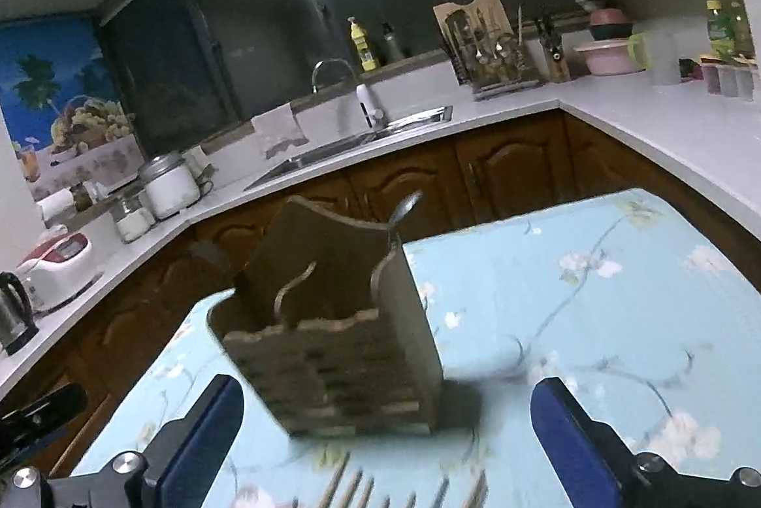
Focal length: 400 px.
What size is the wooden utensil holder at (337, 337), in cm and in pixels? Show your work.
True size ≈ 19.3 cm
Opposite edges: (265, 234), (410, 430)
Size in pixels = √((410 − 265)² + (430 − 234)²) = 244 px
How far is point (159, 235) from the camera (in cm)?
144.7
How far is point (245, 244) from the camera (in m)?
1.505
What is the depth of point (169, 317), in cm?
131.3
